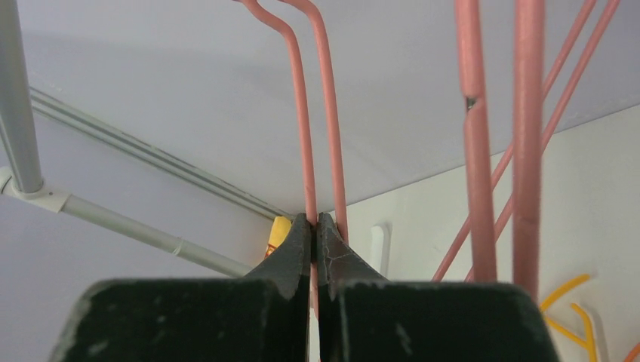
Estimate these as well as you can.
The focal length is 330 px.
distance camera to the spot at (40, 143) (cm) = 64.0
the spot at (499, 157) distance from lens (cm) = 53.6
sensor-to-spot at (589, 26) distance (cm) = 35.3
distance from camera to the spot at (121, 91) (cm) = 60.1
